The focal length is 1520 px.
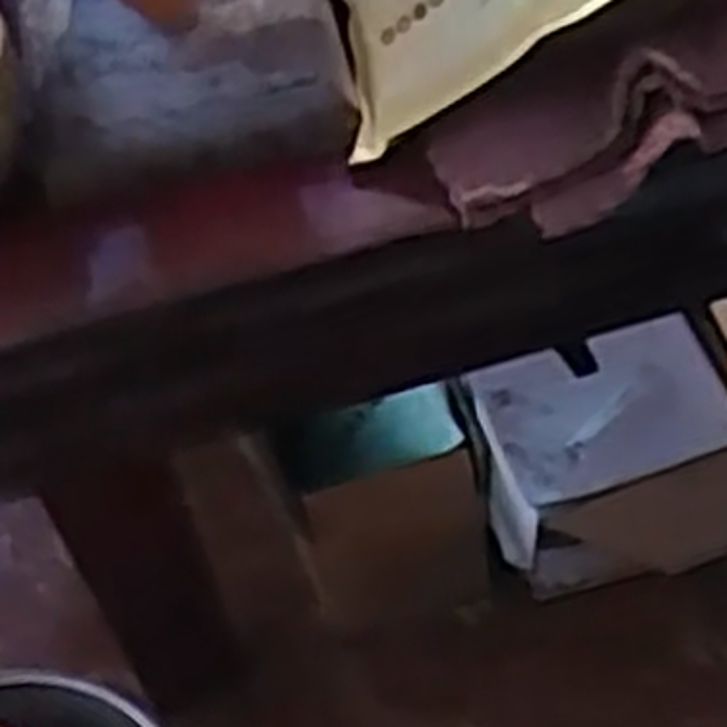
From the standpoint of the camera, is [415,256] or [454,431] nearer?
[415,256]

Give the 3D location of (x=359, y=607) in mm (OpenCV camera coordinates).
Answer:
(-3, 189, 1181)

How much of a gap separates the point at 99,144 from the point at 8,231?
47mm

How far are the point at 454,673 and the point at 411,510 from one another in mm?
195

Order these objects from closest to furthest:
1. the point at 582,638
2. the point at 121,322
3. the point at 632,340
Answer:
1. the point at 121,322
2. the point at 632,340
3. the point at 582,638

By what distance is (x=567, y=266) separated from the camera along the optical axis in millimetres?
570

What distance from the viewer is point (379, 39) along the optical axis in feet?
1.809

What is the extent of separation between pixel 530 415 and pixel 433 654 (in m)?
0.300

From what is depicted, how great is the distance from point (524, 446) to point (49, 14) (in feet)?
1.748

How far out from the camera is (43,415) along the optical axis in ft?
1.808

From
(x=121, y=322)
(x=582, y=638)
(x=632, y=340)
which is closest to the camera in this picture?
(x=121, y=322)

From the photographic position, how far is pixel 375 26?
0.553 metres

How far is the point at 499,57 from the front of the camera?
0.520 meters

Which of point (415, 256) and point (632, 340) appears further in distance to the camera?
point (632, 340)

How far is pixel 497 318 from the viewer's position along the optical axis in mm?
578

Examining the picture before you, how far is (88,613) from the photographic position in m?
1.362

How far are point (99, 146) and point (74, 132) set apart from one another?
1.0 cm

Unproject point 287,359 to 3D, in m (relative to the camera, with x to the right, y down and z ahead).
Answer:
(-0.028, -0.002, 0.560)

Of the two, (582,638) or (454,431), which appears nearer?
(454,431)

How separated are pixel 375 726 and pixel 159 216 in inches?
29.92

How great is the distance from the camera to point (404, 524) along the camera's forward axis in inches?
44.09

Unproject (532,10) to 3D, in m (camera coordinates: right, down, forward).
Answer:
(0.057, -0.120, 0.516)

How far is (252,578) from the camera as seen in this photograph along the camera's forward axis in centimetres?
130.0
